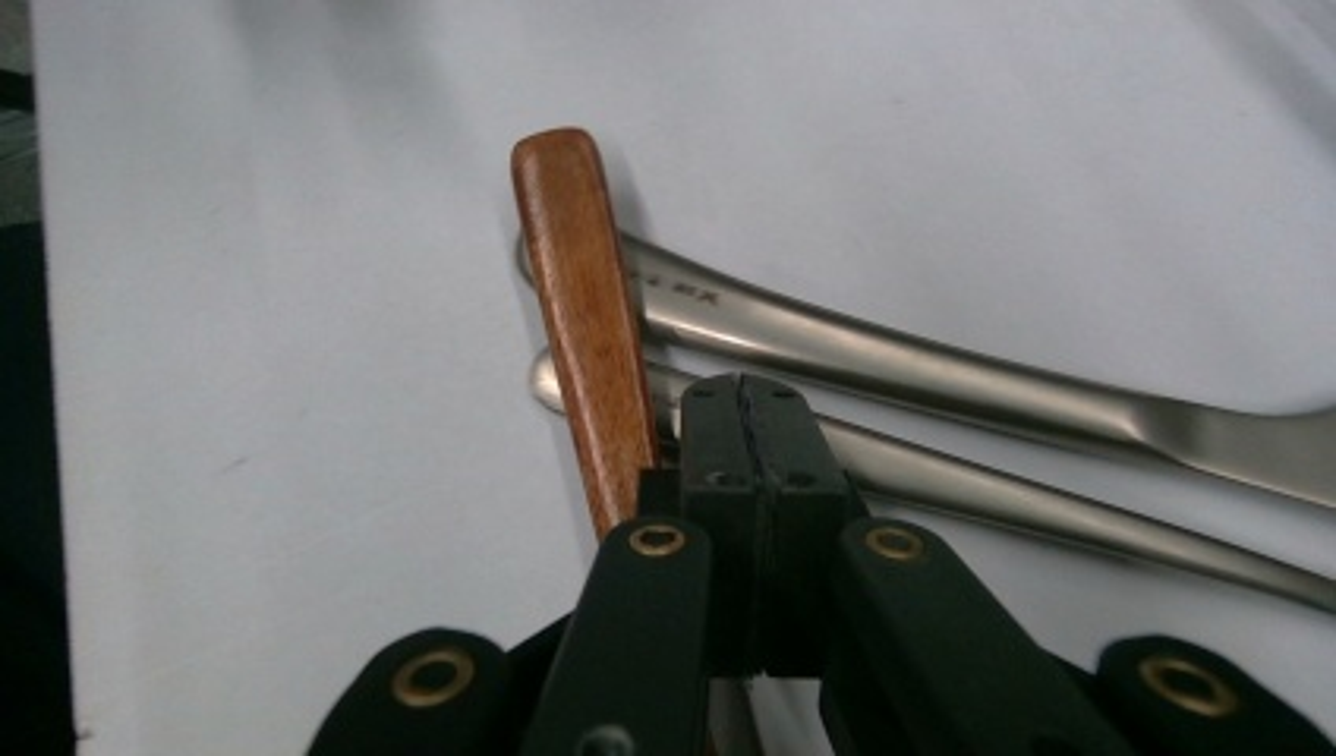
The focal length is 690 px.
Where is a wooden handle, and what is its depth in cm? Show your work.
Pixel: (584, 316)
Endpoints: (549, 340), (638, 318)
Apparent size = √((638 - 549)² + (340 - 318)²) = 92 px
Physical size ≈ 1.2 cm
Depth = focal length × physical size / apparent size = 690 × 1.2 / 92 = 9.0 cm
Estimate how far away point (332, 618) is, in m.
0.108
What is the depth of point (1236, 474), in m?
0.099
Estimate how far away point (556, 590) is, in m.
0.107
